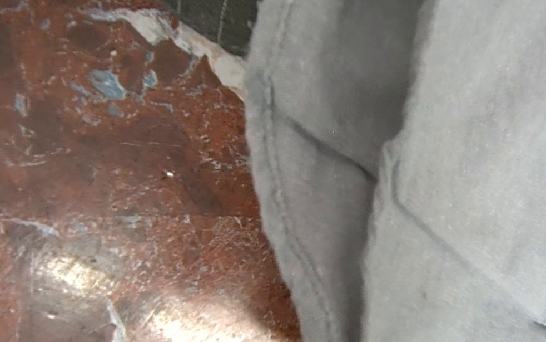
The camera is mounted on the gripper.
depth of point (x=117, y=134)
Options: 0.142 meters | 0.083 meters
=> 0.142 meters
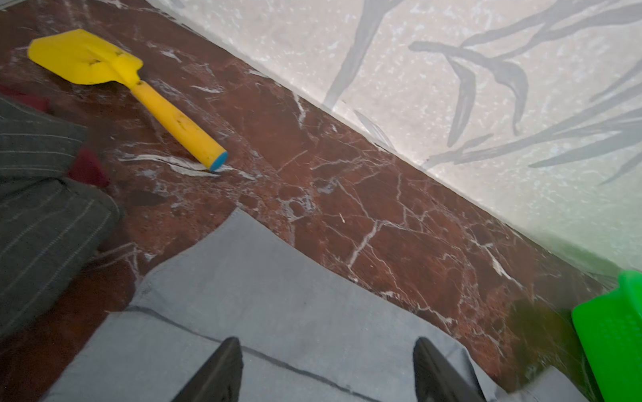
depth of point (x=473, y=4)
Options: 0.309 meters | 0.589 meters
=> 0.309 meters
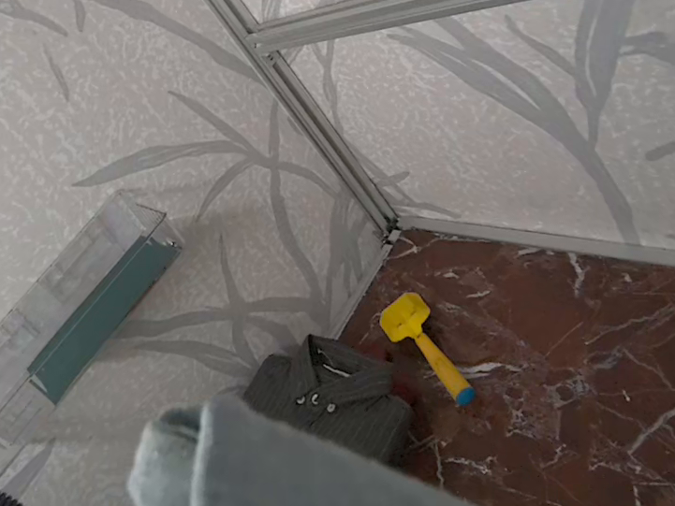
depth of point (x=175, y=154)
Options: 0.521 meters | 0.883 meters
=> 0.883 meters
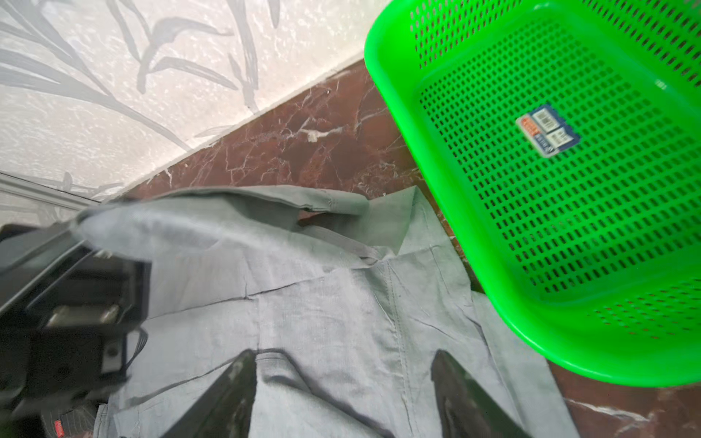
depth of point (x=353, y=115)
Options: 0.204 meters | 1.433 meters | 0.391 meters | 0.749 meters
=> 0.391 meters
